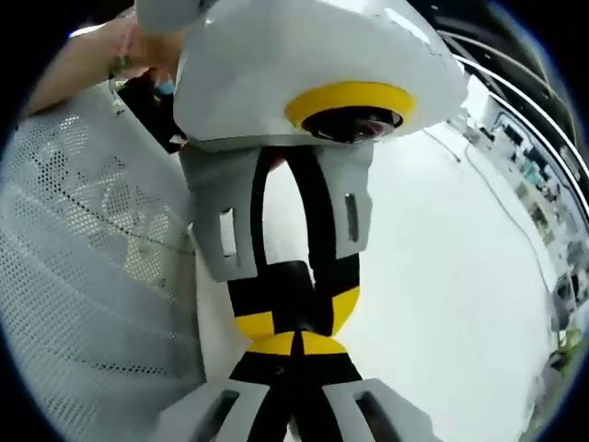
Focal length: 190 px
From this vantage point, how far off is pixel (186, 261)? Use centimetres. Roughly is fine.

approximately 16 centimetres

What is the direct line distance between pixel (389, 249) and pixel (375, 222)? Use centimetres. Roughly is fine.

approximately 4 centimetres

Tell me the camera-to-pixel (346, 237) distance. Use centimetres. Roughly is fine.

approximately 10 centimetres

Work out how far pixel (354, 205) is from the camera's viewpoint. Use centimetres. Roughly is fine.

approximately 10 centimetres

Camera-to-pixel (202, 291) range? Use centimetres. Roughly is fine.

approximately 15 centimetres

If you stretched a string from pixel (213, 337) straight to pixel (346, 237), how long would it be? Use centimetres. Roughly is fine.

approximately 13 centimetres

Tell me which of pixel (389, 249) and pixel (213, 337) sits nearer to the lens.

pixel (213, 337)

